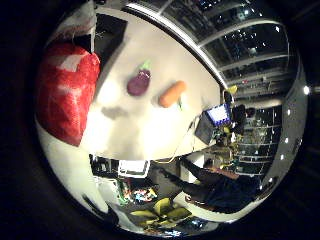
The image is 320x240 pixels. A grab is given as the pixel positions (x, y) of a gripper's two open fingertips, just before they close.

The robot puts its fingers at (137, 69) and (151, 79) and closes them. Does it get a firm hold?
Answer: Yes

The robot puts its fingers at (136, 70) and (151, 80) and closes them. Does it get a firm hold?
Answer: Yes

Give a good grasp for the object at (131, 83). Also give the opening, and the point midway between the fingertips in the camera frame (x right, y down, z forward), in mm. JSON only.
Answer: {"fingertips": [[134, 74], [150, 84]], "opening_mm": 89, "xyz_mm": [-130, -99, 335]}

